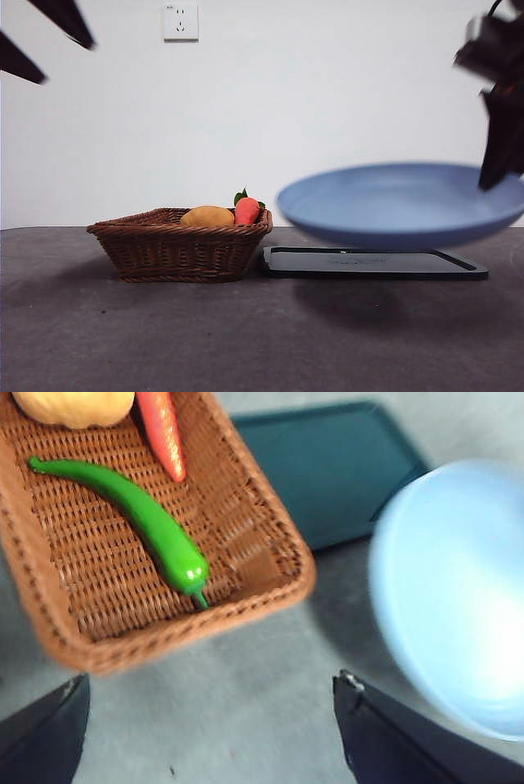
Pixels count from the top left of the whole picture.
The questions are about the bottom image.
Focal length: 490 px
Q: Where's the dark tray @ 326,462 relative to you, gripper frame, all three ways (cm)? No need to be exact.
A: right by 11 / up by 2 / forward by 39
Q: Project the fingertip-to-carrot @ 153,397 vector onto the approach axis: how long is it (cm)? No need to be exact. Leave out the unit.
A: 31
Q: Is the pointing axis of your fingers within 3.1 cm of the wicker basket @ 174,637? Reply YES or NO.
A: NO
